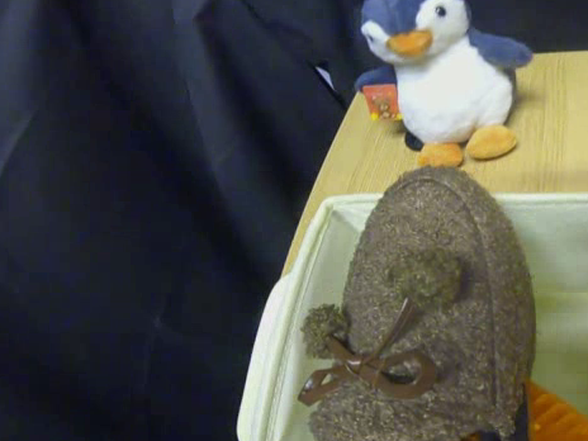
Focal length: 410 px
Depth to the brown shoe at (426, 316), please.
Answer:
~0.119 m
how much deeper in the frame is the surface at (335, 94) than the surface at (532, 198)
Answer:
~0.662 m
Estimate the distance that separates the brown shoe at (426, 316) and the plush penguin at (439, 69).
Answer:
~0.321 m
